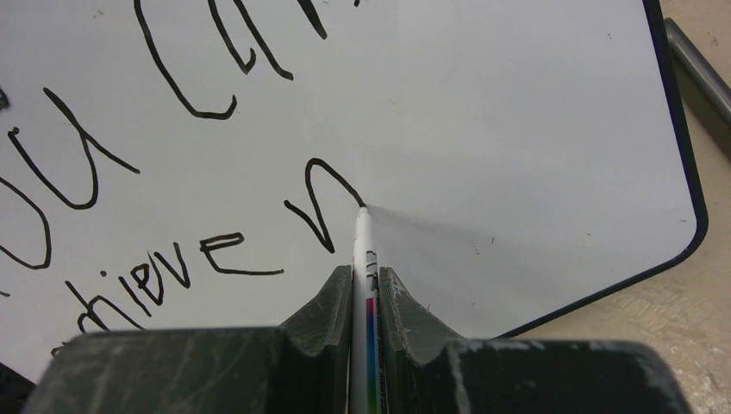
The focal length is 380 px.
Judging from the image, how far is the spot at (x=518, y=355) from the spot at (x=668, y=21)?
1) 0.12m
2) 0.20m
3) 0.08m
4) 0.32m
4)
Under 0.077m from the camera, the spot at (x=89, y=24)?
1) No
2) Yes
1)
Now find how far the spot at (x=533, y=193) is from the spot at (x=25, y=197).
1) 0.26m
2) 0.08m
3) 0.04m
4) 0.14m
1)
